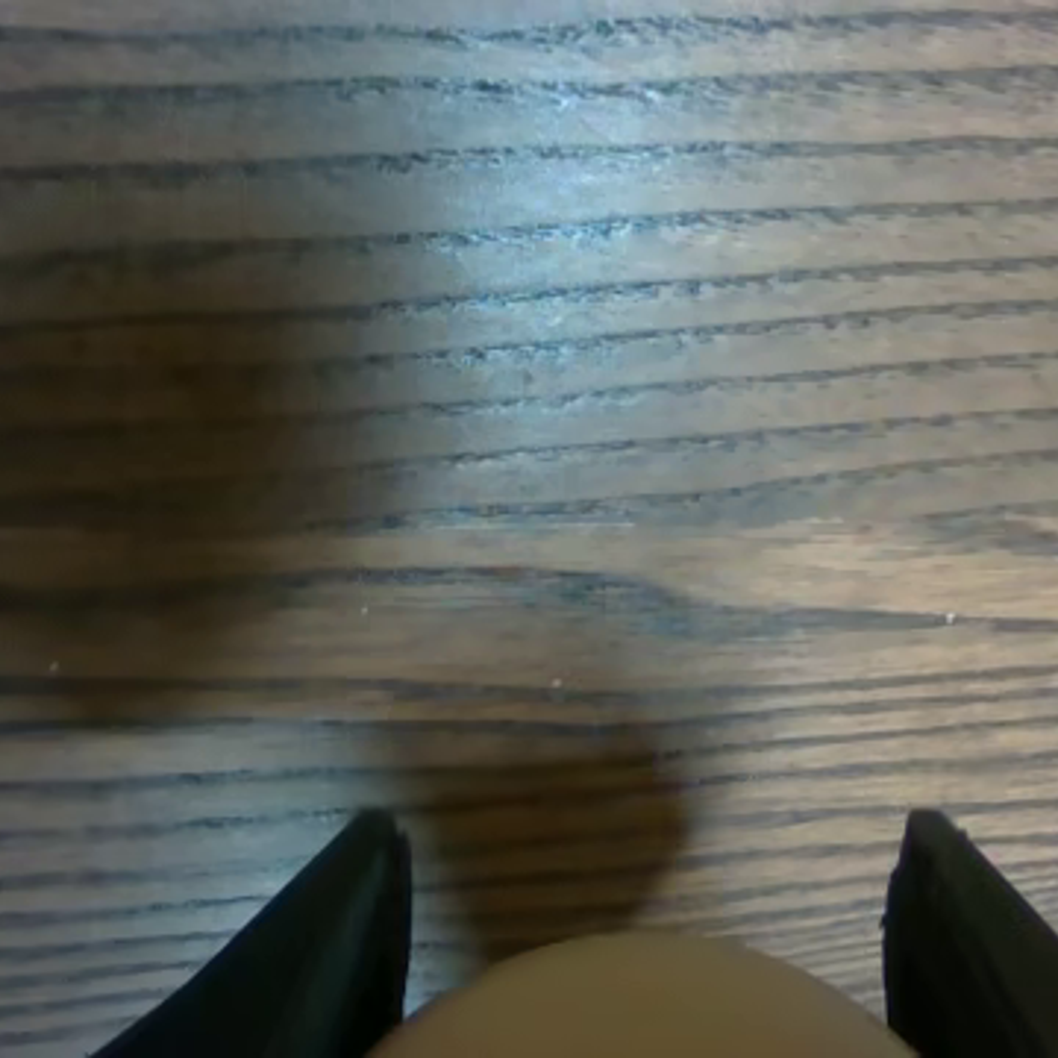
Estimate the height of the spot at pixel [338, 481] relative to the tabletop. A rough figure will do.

Around 0 cm.

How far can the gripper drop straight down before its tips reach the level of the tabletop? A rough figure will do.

Around 3 cm.

